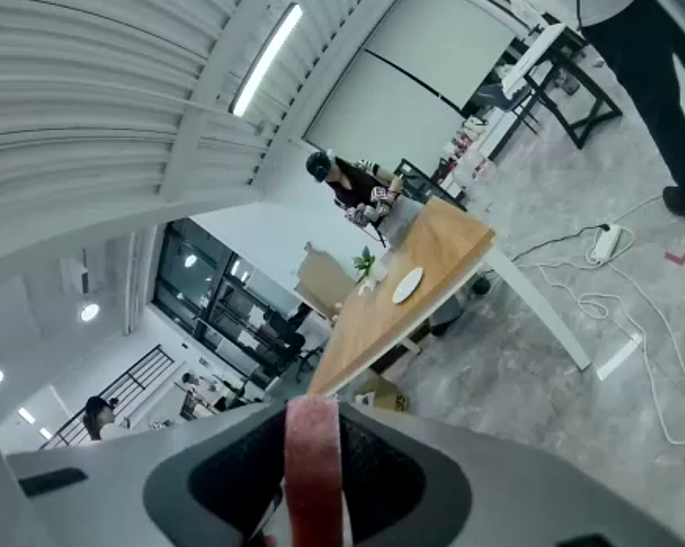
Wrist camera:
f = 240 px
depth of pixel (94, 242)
I'd estimate 1.400m.
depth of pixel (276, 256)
I'd estimate 4.312m.
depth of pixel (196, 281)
I'd estimate 5.244m.
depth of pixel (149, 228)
I'd estimate 4.446m.
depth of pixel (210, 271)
I'd estimate 5.088m.
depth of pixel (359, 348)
I'd estimate 0.878m.
